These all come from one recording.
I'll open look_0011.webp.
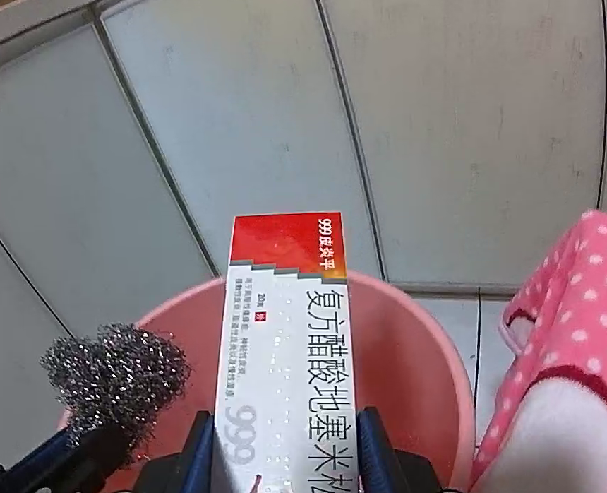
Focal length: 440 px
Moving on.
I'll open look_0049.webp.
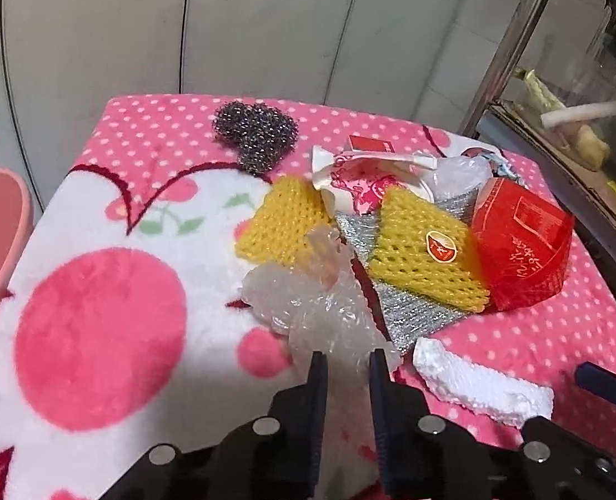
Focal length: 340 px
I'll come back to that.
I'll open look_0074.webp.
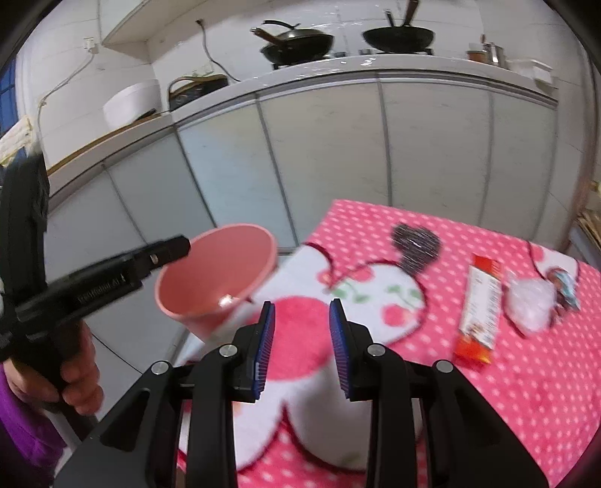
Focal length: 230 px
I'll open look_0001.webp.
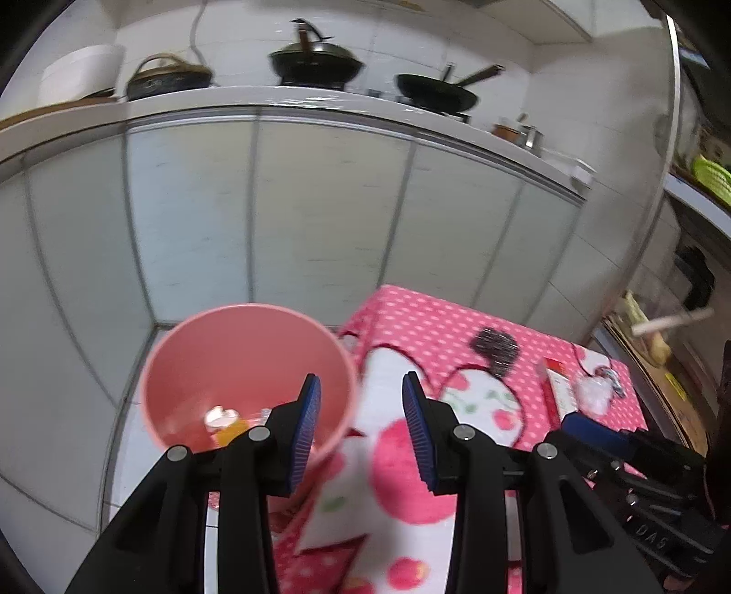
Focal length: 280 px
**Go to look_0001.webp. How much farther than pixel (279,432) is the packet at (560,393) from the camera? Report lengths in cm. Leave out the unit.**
20.0

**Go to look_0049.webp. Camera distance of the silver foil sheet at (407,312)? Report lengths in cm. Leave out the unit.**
17.6

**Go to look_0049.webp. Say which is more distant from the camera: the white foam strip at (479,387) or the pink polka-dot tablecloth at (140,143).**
pink polka-dot tablecloth

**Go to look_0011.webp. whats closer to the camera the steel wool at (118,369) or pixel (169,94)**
steel wool at (118,369)

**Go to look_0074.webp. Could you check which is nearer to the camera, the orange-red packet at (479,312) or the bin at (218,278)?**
orange-red packet

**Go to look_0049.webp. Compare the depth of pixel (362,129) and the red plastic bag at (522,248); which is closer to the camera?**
red plastic bag at (522,248)

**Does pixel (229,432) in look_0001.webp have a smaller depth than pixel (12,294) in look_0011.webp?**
yes

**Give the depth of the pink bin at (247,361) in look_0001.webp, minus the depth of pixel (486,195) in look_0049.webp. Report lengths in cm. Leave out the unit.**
16.1

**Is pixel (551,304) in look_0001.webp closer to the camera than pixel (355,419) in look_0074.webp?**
no

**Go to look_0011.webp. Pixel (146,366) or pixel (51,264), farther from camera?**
pixel (51,264)

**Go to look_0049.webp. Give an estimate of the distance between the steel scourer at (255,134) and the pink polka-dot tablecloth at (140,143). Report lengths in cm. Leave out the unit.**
10.7

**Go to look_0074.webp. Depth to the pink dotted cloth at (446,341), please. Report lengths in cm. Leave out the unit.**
18.4

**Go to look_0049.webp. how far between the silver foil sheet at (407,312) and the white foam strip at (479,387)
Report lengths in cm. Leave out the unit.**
5.8

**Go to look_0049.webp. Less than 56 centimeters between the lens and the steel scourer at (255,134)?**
yes

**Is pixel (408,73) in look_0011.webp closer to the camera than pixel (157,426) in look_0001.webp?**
no

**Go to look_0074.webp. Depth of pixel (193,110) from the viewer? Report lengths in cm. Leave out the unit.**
68.1

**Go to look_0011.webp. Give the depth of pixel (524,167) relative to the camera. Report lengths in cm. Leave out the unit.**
60.6

